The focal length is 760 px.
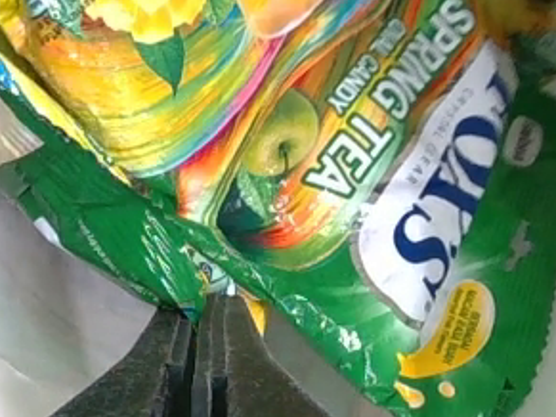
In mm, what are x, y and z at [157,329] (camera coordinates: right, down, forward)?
(-19, 19, 119)

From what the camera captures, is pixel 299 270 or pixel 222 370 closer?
pixel 222 370

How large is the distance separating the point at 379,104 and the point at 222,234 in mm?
55

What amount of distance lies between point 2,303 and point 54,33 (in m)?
0.173

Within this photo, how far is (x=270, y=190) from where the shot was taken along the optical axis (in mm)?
168

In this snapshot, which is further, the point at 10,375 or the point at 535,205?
the point at 10,375

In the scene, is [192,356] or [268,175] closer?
[192,356]

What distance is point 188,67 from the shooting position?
0.151m

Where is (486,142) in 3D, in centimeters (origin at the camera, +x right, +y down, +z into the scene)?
(5.5, -1.8, 20.3)

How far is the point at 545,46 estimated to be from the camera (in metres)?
0.210

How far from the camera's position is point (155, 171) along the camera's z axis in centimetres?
14.7

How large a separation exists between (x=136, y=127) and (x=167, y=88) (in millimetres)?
10

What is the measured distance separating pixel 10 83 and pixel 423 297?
106 millimetres

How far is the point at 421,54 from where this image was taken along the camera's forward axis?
195 mm

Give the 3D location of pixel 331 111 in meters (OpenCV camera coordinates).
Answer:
(0.012, -0.023, 0.178)

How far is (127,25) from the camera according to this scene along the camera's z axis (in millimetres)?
143

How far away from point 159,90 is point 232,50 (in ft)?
0.064

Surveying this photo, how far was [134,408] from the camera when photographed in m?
0.087

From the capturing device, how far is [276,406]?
8.9cm

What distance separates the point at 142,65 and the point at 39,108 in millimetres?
23

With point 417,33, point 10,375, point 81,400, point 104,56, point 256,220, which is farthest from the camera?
point 10,375

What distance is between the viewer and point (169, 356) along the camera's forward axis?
10.6cm

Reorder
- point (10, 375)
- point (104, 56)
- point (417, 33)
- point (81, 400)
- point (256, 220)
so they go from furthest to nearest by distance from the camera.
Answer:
point (10, 375)
point (417, 33)
point (256, 220)
point (104, 56)
point (81, 400)
